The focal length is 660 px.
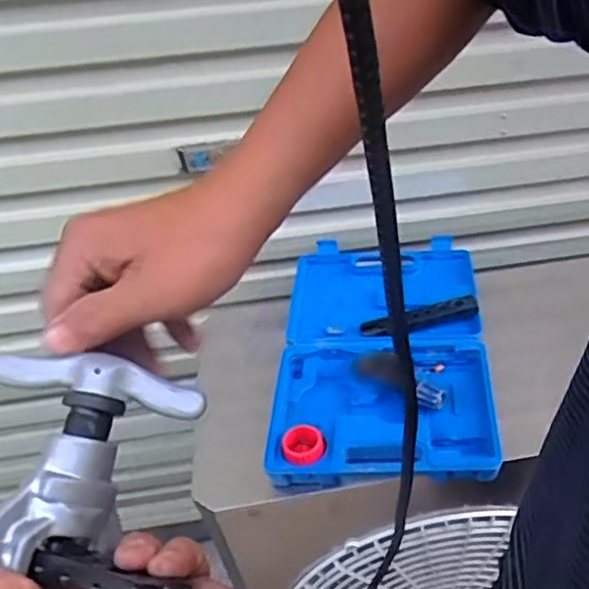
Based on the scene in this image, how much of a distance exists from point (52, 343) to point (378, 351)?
0.580m

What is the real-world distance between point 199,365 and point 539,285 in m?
0.684

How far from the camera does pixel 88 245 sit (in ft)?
1.208

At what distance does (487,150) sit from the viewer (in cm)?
105.8

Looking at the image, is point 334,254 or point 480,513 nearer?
point 480,513

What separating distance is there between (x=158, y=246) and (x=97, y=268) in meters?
0.035

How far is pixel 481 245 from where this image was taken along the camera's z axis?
116.6cm

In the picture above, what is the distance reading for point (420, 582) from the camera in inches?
36.21

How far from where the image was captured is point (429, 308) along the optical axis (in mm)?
963

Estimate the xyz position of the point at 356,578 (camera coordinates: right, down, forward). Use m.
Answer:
(0.087, 0.399, 0.892)

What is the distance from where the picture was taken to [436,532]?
84.0 cm

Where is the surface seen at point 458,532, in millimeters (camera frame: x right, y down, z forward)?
(223, 324, 851)

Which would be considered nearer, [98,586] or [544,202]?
[98,586]

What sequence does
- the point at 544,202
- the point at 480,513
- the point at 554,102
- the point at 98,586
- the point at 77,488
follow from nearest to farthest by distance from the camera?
the point at 98,586 < the point at 77,488 < the point at 480,513 < the point at 554,102 < the point at 544,202

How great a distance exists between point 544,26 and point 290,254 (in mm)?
809

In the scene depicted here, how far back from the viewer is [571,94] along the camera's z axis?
39.04 inches

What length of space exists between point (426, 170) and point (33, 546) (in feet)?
2.864

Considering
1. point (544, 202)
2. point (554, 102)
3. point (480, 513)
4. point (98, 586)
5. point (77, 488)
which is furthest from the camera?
point (544, 202)

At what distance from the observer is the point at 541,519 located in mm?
458

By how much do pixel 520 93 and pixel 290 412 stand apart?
59.5 cm

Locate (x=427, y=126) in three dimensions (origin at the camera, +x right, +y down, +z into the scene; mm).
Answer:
(209, -259, 1031)

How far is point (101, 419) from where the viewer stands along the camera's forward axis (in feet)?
1.187

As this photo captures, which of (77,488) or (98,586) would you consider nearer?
(98,586)
